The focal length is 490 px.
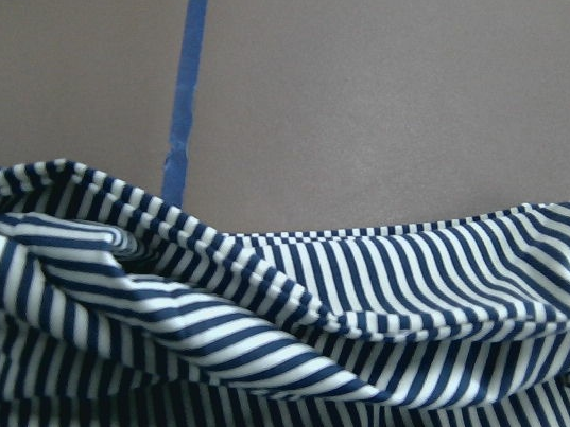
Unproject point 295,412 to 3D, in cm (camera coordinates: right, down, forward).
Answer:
(0.4, 7.4, 18.1)

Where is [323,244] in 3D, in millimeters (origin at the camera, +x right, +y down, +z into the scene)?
(16, 13, 208)

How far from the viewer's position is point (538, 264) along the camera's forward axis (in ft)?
0.666

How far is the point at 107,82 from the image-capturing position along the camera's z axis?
0.234 m

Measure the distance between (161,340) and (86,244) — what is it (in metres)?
0.043

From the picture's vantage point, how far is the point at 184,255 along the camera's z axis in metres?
0.177

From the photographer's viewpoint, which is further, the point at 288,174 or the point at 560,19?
the point at 560,19

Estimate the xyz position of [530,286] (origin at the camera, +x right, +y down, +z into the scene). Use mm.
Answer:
(97, 29, 197)

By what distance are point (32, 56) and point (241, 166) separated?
0.386 ft

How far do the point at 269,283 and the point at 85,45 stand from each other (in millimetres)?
159

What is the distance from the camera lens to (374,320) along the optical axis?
0.178m

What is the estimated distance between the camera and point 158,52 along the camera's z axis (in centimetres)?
24.5

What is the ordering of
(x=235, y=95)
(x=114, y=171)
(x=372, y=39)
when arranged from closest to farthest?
(x=114, y=171) < (x=235, y=95) < (x=372, y=39)

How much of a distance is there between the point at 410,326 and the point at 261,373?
2.25 inches

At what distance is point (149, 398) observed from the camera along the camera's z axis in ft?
0.575

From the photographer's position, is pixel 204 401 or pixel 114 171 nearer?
pixel 204 401

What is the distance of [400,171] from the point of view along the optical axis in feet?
0.755

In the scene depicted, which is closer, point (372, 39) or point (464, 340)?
point (464, 340)

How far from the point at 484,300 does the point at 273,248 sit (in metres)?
0.085

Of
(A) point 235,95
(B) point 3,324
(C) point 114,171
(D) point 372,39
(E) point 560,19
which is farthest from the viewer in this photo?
(E) point 560,19

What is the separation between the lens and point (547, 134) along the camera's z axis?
9.76 inches

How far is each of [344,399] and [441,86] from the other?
6.59 inches

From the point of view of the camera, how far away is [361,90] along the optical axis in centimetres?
24.8
